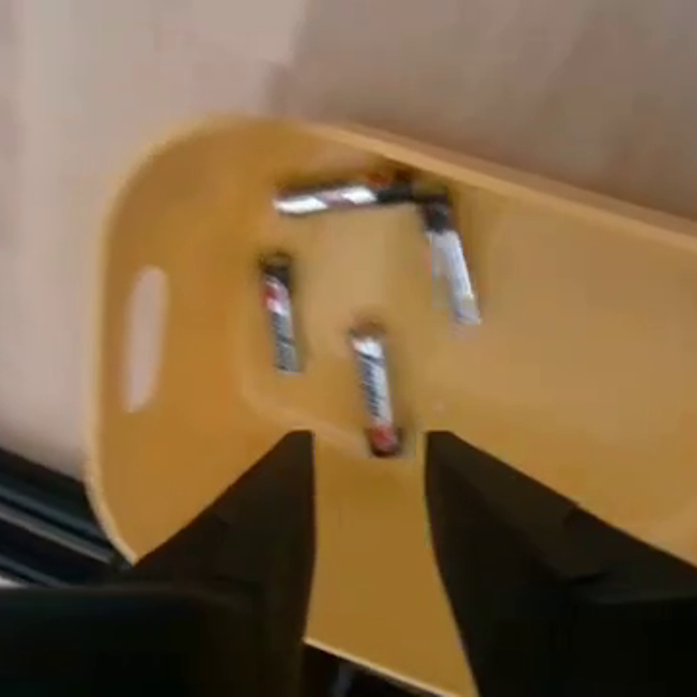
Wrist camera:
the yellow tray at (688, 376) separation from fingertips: 13.9 cm
